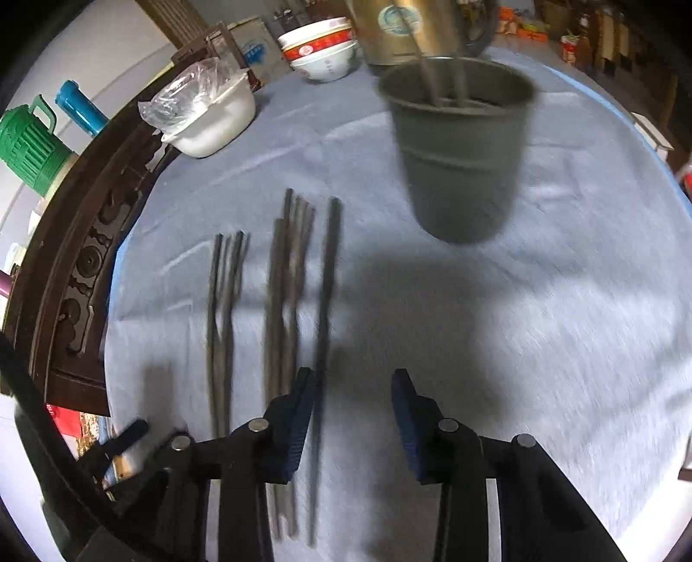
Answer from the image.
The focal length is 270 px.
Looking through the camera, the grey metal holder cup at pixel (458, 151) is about 89 millimeters away.
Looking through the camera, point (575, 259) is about 126 millimeters away.
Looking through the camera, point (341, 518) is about 122 millimeters away.
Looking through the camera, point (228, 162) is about 309 millimeters away.
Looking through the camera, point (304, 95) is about 328 millimeters away.
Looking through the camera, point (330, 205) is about 205 millimeters away.
